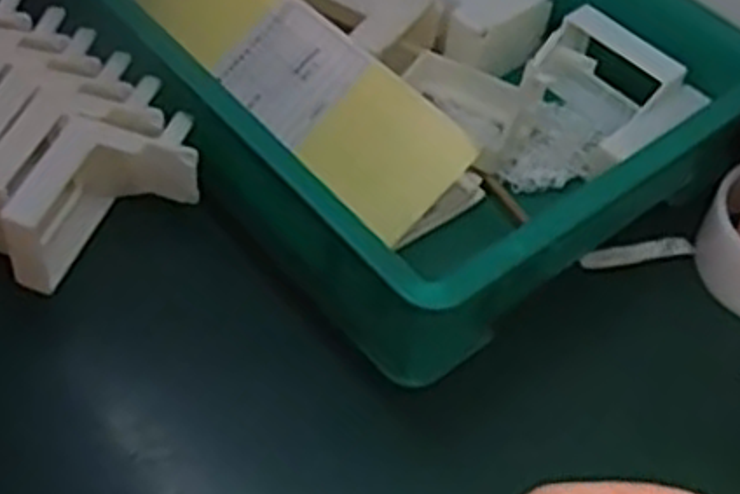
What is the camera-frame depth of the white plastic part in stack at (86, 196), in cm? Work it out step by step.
Edge pixels: (1, 245), (186, 128)
True span parallel to the image plane ≈ 11.4 cm
Apparent span = √((186 − 1)² + (245 − 128)²) = 219 px
Focal length ≈ 1080 px
Distance = focal length × true span ÷ apparent span = 1080 × 11.4 ÷ 219 = 56.2 cm
